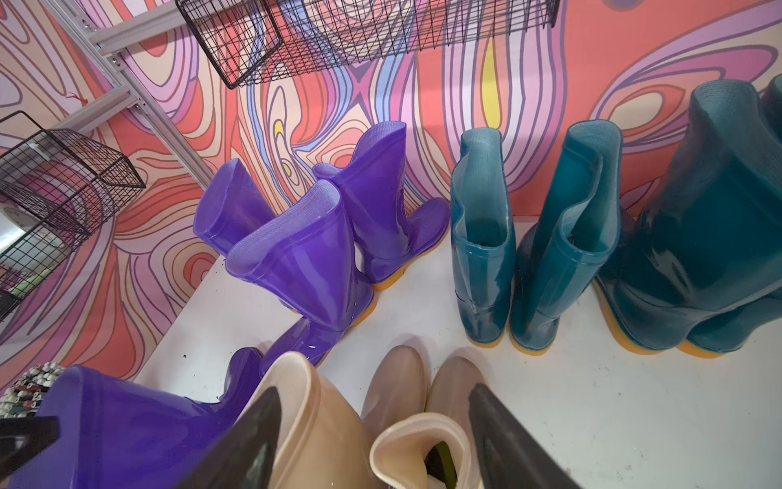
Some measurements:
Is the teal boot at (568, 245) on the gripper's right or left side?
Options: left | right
right
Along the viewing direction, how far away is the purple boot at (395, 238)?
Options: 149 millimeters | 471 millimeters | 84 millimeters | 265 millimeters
471 millimeters
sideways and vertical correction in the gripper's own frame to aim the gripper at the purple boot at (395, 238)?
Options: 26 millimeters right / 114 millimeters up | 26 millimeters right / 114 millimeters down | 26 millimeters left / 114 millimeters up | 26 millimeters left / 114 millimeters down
26 millimeters right / 114 millimeters down
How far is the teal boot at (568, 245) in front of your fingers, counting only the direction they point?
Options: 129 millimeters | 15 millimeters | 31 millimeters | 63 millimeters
129 millimeters
